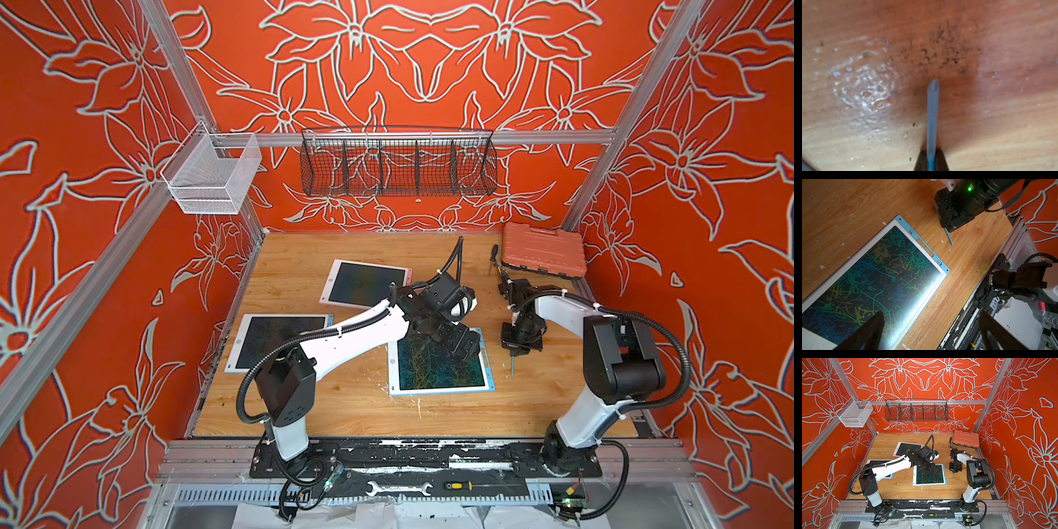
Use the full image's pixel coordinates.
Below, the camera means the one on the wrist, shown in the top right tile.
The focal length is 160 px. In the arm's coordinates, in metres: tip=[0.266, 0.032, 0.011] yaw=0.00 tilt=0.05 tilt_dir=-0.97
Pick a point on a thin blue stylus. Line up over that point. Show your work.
Thin blue stylus: at (933, 108)
Where the gripper would land: (932, 159)
Gap right in the image ≈ -0.001 m
Gap up in the image ≈ 0.040 m
Image right, in the arm's axes = (cos(yaw), sin(yaw)) = (cos(0.00), sin(0.00)) = (1.000, 0.000)
Image up, in the arm's axes = (-sin(yaw), cos(yaw)) = (0.000, 1.000)
Move = gap right × image right + gap up × image up = -0.001 × (1.000, 0.000) + 0.040 × (0.000, 1.000) = (-0.001, 0.040) m
New position = tip + move = (0.266, 0.032) + (-0.001, 0.040) = (0.265, 0.072) m
Distance to move = √((-0.001)² + 0.040²) = 0.040 m
Lined up before moving (within 0.02 m)? 0.040 ≥ 0.02, so no
